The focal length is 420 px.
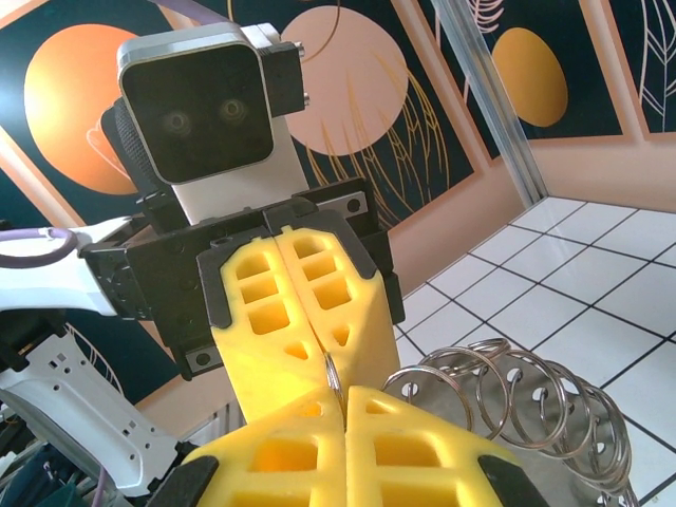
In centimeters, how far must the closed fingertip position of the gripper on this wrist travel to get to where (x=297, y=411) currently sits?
1.8

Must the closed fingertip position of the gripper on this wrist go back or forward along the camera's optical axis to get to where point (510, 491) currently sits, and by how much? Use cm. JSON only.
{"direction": "back", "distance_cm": 3.8}

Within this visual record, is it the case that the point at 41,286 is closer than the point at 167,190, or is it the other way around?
the point at 167,190

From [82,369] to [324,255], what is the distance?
41.9 centimetres

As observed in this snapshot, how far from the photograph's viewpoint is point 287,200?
17.1cm

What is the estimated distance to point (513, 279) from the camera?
665 millimetres

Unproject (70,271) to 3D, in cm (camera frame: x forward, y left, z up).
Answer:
(28.3, 18.3, -1.0)

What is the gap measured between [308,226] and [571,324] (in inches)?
19.33

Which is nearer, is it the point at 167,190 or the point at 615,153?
the point at 167,190

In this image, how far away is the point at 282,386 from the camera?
10.4 cm

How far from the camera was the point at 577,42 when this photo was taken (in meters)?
0.589

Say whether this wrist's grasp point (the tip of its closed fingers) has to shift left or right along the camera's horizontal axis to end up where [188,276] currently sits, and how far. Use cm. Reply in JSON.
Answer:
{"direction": "left", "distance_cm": 5.9}

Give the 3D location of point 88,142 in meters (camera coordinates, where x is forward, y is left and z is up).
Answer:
(0.669, 0.404, 0.187)

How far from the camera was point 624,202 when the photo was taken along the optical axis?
2.245ft

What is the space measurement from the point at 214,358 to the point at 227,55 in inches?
4.59

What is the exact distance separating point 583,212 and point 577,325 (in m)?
0.282

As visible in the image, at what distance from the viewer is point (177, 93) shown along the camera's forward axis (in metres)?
0.131

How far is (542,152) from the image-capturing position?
0.802 meters

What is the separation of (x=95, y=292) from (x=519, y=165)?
803 mm

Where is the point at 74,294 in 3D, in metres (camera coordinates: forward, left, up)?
(0.292, 0.186, -0.026)

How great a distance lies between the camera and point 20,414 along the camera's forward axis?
40.9cm

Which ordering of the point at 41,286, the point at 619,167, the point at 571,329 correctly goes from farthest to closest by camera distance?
1. the point at 619,167
2. the point at 571,329
3. the point at 41,286

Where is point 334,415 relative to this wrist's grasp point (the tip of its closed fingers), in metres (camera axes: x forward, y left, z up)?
(-0.016, 0.003, 0.005)

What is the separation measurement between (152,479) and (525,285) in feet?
1.838

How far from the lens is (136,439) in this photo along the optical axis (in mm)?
457

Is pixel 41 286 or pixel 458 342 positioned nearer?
pixel 41 286

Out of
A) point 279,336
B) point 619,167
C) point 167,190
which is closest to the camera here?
point 279,336
